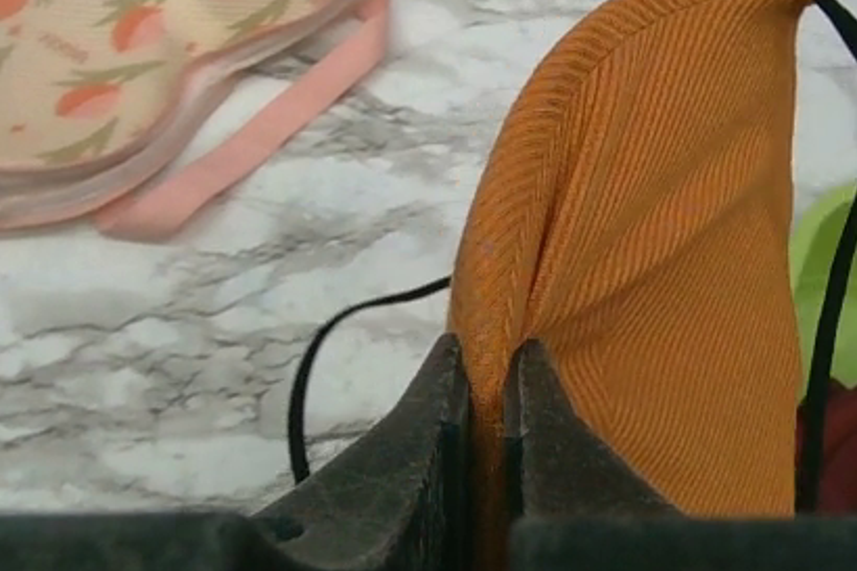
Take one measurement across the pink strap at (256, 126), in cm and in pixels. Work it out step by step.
True span ≈ 17.4 cm
Edges: (119, 237), (388, 21)
Span in pixels = √((388 - 119)² + (237 - 21)²) = 345 px
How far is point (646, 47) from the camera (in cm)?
15.6
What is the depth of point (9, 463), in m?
0.352
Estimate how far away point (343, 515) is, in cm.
7.8
